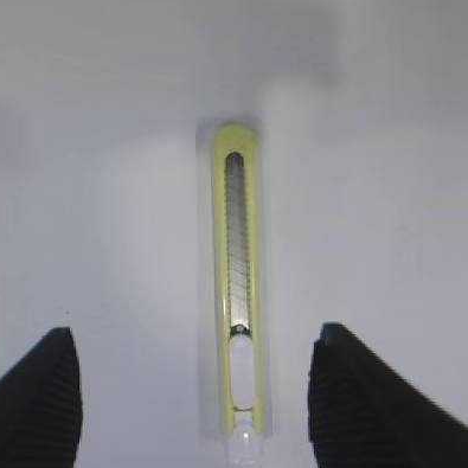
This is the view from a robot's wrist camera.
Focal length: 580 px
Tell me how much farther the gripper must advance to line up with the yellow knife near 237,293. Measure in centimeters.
7.9
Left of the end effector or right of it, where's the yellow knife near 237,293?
right
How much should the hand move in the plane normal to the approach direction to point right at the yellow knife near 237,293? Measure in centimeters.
right: 1.8, then down: 3.7
